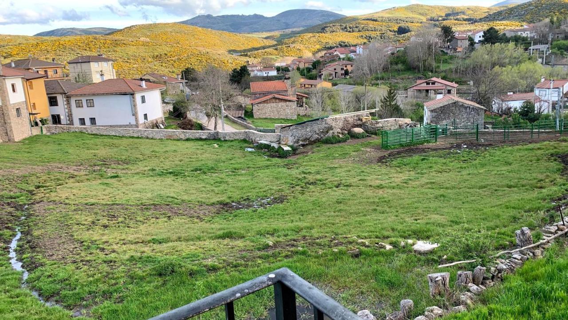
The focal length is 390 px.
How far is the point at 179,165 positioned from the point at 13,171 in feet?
28.4

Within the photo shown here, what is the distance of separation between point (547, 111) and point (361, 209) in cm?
4961

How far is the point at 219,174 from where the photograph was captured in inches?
854

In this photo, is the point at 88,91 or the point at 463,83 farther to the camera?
the point at 463,83

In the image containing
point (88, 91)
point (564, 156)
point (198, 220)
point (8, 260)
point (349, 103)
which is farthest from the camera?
point (349, 103)

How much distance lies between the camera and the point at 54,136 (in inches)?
1239

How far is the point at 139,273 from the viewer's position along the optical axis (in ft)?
28.9

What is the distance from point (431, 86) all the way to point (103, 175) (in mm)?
56752

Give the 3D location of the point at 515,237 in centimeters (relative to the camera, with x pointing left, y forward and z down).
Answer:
(-535, 891, 179)

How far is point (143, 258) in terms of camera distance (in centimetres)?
981

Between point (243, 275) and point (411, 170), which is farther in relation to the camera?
point (411, 170)

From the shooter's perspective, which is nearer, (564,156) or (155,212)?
(155,212)

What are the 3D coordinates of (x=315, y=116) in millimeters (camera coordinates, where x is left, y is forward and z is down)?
(-4674, 56750, -6439)

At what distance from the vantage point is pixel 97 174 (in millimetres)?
21359

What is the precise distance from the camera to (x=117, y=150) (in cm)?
2789

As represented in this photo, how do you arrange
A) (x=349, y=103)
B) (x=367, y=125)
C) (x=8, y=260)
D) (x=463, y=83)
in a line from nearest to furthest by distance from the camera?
(x=8, y=260), (x=367, y=125), (x=349, y=103), (x=463, y=83)

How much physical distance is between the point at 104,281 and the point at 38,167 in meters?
17.0

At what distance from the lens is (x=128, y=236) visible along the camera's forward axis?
12023mm

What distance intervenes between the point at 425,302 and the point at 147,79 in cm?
6734

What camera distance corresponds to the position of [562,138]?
2208 cm

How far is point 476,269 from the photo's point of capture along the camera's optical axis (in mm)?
6582

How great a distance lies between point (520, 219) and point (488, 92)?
51623mm

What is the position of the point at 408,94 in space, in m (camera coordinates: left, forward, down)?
(-21.61, 66.88, -11.36)
